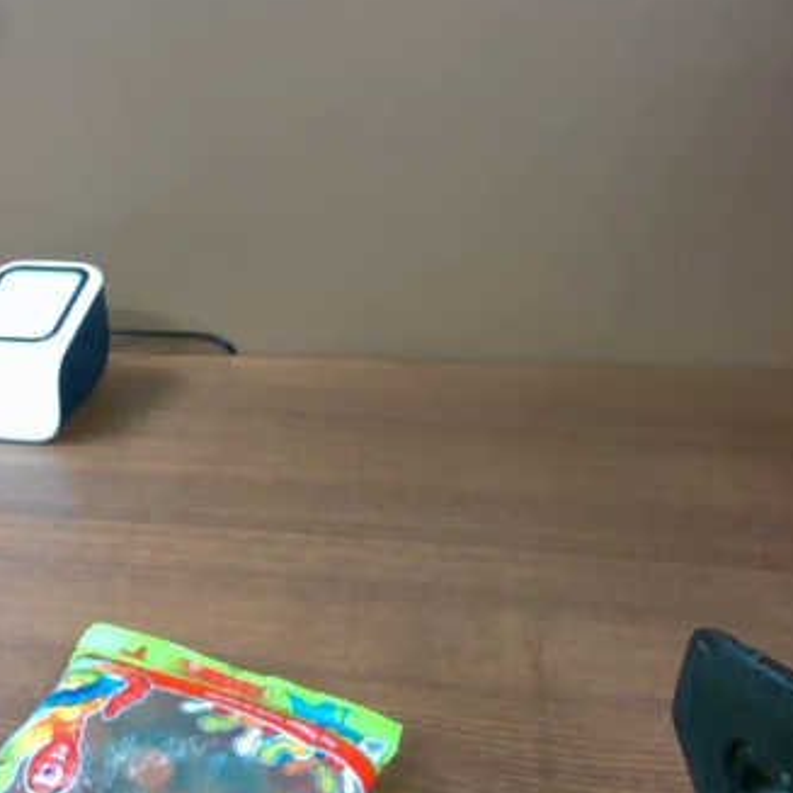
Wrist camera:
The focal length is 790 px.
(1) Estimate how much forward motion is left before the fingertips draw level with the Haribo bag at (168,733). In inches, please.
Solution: 4.7 in
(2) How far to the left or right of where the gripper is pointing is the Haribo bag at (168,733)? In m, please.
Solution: 0.045 m left
